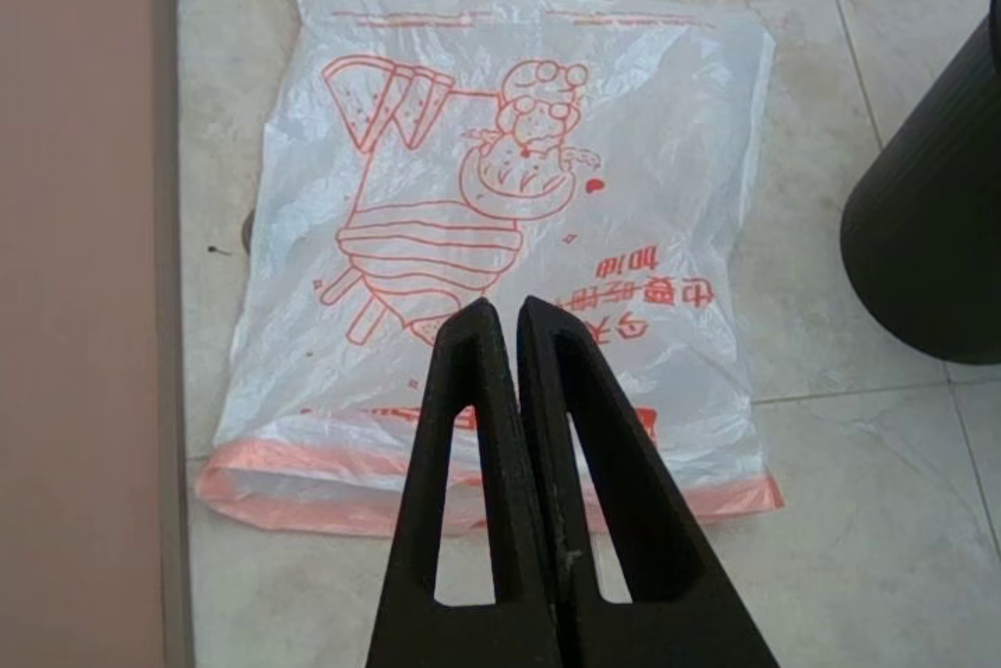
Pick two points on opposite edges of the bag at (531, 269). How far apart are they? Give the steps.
Actual size ≈ 35.8 cm
Endpoints: (251, 249), (727, 283)
Size in pixels = √((727 − 251)² + (283 − 249)²) = 477 px
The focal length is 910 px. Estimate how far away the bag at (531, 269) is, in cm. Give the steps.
Distance from the camera = focal length × actual size ÷ size in pixels = 910 × 35.8 ÷ 477 = 68.3 cm
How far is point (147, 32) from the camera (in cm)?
70.1
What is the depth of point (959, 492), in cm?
69.4
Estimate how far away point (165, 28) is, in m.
0.758
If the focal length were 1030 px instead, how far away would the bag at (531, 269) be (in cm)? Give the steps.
Distance from the camera = focal length × actual size ÷ size in pixels = 1030 × 35.8 ÷ 477 = 77.3 cm
